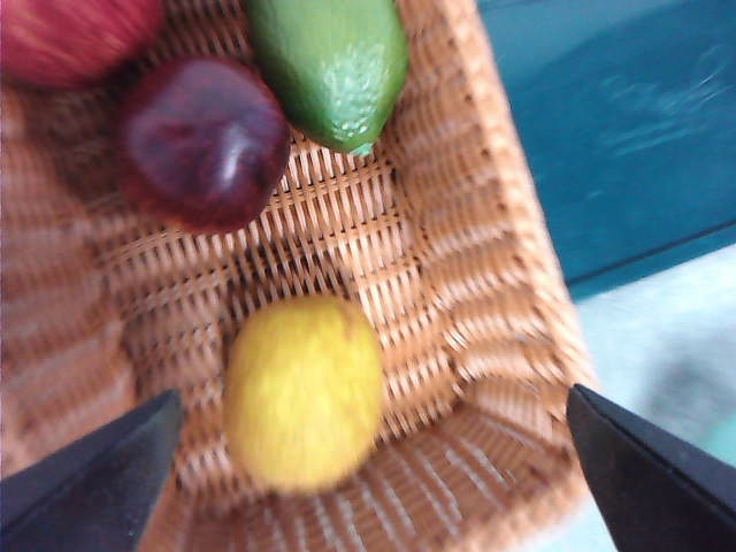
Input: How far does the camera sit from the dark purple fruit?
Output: 6.4 in.
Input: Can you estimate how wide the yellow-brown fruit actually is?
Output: 2.3 in.
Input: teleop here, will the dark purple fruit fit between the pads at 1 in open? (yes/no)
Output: No.
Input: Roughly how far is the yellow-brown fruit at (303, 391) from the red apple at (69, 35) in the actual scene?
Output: 5.3 in.
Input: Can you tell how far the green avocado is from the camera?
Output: 7.2 in.
